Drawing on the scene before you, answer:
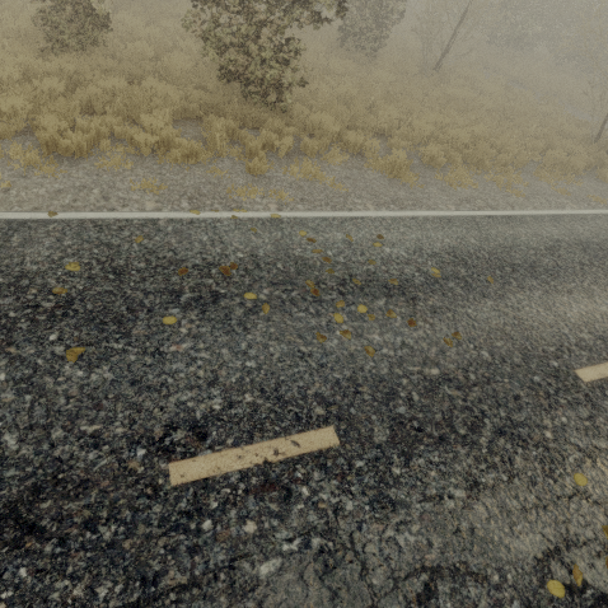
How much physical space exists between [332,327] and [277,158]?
4702mm

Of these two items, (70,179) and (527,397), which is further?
(70,179)

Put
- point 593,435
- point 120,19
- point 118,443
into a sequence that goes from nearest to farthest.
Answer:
point 118,443
point 593,435
point 120,19

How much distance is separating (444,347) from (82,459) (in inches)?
158

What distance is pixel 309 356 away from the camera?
4425 millimetres

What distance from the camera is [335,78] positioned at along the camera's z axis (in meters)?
12.7

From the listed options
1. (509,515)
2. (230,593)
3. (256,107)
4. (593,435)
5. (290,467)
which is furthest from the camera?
(256,107)

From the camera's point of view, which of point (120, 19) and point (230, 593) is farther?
point (120, 19)

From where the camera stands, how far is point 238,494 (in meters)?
3.26

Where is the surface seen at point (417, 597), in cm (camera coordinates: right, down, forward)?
(80, 210, 320)

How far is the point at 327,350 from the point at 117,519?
2.51 meters

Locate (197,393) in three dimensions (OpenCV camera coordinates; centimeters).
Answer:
(-99, 81, 373)

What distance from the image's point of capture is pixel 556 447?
4563 millimetres

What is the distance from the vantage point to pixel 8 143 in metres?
5.99

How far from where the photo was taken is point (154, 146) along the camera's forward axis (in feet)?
23.4

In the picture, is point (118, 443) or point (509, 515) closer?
point (118, 443)

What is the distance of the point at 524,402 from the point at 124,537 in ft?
13.9

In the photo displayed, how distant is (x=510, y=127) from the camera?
1346 centimetres

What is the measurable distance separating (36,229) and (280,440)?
12.6 feet

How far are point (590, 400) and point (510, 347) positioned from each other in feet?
3.20

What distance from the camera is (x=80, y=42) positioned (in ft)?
28.6

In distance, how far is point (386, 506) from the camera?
11.7 feet

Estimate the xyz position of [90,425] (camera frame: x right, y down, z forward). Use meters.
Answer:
(-1.75, 0.98, 3.25)
